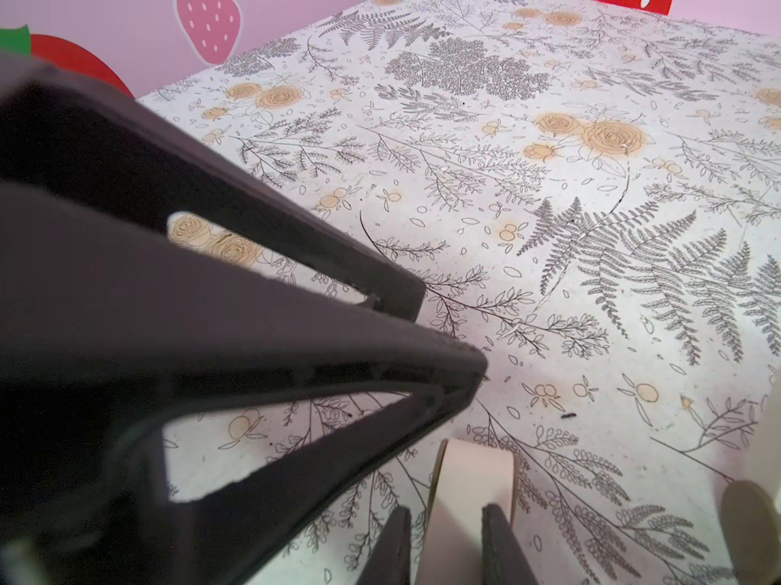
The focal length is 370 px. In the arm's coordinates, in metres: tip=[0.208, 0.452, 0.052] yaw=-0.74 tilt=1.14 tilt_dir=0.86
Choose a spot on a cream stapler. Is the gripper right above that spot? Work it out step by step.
Cream stapler: at (464, 483)
Spot straight below the gripper: (442, 528)
Error right in the picture ≈ 0.005 m
Error up in the picture ≈ 0.010 m
Picture right, in the arm's axes = (cos(yaw), sin(yaw)) = (cos(-0.74), sin(-0.74)) = (0.738, -0.674)
Picture up, in the arm's axes = (-sin(yaw), cos(yaw)) = (0.674, 0.738)
Move = error right * picture right + error up * picture up = 0.005 * (0.738, -0.674) + 0.010 * (0.674, 0.738) = (0.010, 0.004) m
Goal = tip + move = (0.208, 0.452) + (0.010, 0.004) = (0.218, 0.456) m
Length of the move = sqrt(0.010^2 + 0.004^2) = 0.011 m
Lined up (within 0.02 m)? 0.011 < 0.02, so yes
